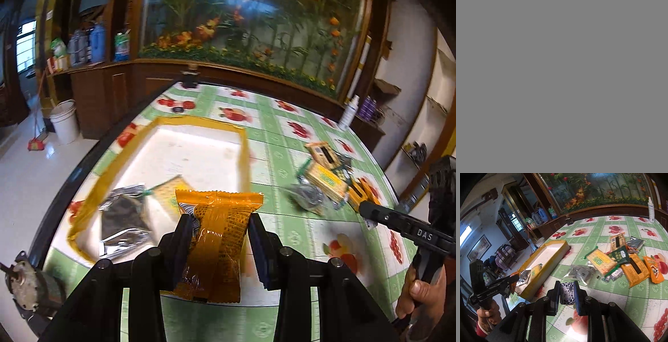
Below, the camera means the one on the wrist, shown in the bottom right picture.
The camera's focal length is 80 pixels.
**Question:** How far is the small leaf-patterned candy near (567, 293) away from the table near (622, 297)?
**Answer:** ~13.6 cm.

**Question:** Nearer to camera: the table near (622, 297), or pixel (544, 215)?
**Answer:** The table near (622, 297).

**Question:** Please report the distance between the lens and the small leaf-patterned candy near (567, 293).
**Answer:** ~10.5 cm.

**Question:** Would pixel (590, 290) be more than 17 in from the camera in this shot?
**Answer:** No.

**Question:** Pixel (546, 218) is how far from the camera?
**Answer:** ~152.4 cm.

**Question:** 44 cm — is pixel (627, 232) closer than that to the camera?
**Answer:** Yes.

